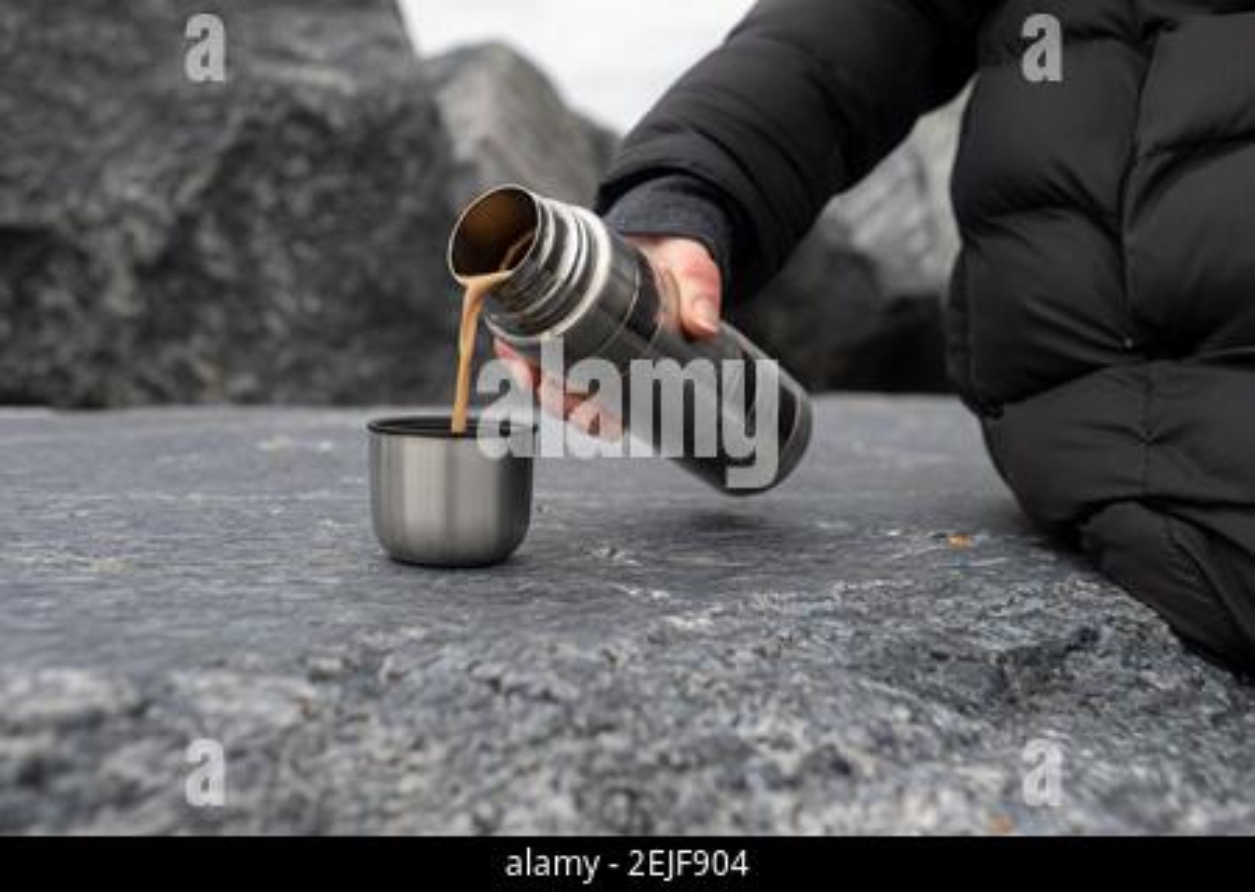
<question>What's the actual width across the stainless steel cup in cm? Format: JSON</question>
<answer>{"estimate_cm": 7.3}</answer>
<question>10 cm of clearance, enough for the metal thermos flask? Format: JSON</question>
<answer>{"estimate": true}</answer>
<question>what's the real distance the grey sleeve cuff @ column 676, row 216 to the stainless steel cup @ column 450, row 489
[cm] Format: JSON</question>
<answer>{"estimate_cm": 19.9}</answer>
